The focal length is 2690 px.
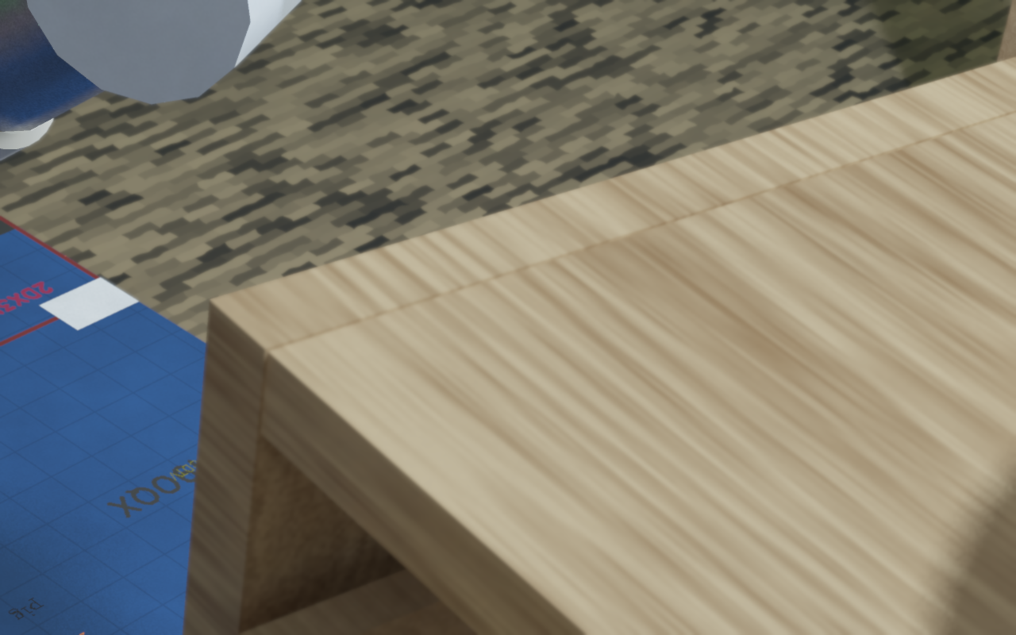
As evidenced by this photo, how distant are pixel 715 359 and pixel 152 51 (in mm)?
284

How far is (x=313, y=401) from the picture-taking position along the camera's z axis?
0.341 metres

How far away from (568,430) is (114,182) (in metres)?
2.262

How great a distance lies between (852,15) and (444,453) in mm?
2801

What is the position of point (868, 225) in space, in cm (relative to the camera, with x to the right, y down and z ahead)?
(5.3, -1.4, 39.4)

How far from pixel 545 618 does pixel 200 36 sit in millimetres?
318

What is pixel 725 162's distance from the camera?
40.3 centimetres

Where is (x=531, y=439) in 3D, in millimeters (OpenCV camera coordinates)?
(3, 15, 337)

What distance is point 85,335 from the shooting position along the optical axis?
110.6 centimetres

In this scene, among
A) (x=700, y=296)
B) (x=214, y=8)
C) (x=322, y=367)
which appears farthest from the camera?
(x=214, y=8)

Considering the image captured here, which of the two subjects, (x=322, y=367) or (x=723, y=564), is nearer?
(x=723, y=564)

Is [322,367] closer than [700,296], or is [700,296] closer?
[322,367]

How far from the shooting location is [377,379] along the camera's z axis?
344 mm

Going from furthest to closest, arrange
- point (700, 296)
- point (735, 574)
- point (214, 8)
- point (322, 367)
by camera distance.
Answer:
point (214, 8) > point (700, 296) > point (322, 367) > point (735, 574)

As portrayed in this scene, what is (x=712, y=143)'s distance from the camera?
2783 mm

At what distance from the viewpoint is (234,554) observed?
36.6cm

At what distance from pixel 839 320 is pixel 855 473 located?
36 mm

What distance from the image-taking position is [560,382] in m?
0.349

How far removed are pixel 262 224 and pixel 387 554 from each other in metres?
2.166

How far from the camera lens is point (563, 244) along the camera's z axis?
37.7 cm

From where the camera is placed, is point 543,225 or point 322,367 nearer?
point 322,367

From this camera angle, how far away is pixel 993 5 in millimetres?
3153

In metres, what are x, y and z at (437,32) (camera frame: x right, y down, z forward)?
(-0.076, -0.308, 2.911)
